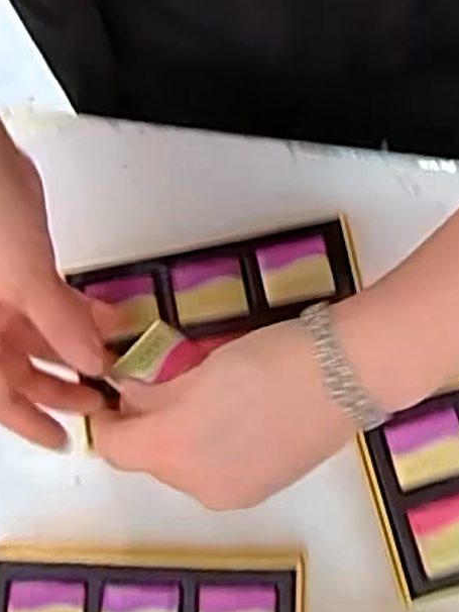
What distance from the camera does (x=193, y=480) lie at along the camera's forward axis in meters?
0.316

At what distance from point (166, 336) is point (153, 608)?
0.469 ft

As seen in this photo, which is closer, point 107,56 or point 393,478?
point 393,478

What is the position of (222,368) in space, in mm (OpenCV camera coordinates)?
(-2, 24, 315)

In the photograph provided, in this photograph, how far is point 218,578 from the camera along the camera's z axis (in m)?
0.428

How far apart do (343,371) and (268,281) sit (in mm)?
144

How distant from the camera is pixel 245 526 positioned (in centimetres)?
44.3

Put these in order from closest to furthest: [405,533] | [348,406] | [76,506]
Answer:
[348,406] → [405,533] → [76,506]

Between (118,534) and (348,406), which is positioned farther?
(118,534)

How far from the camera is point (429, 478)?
1.365 ft

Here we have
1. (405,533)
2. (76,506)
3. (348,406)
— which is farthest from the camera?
(76,506)

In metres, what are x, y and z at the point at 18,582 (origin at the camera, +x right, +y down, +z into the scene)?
(-0.108, 0.141, 0.435)

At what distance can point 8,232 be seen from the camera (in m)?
0.339

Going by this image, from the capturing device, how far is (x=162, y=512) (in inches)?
17.81

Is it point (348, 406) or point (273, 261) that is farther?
point (273, 261)

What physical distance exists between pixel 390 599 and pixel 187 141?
0.289m

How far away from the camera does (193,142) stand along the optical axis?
48.9cm

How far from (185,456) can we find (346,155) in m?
0.239

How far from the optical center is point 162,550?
0.444 meters

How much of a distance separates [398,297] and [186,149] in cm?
22.8

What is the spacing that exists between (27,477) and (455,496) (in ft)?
0.789

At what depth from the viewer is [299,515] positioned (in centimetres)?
44.3

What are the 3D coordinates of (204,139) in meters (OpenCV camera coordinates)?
(-0.016, -0.105, 0.489)
